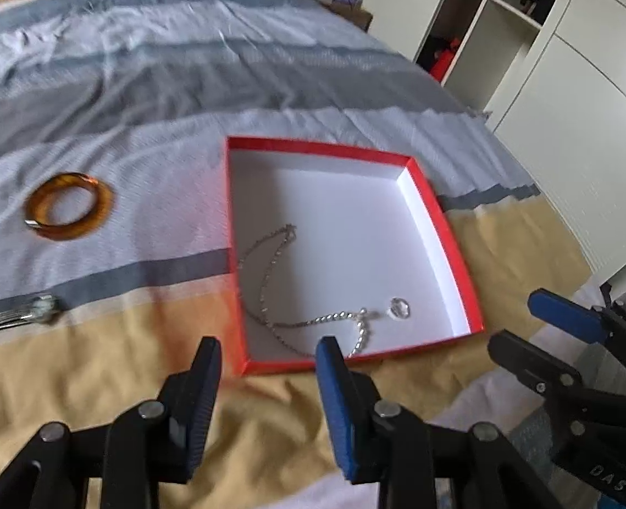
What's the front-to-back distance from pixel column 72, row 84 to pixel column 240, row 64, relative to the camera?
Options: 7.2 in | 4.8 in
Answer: 4.8 in
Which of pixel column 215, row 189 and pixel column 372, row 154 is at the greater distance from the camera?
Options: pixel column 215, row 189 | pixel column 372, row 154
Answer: pixel column 372, row 154
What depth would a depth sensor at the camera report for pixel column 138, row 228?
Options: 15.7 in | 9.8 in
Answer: 9.8 in
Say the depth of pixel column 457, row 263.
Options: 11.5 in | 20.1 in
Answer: 11.5 in
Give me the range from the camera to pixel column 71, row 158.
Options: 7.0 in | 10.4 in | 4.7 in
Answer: 10.4 in
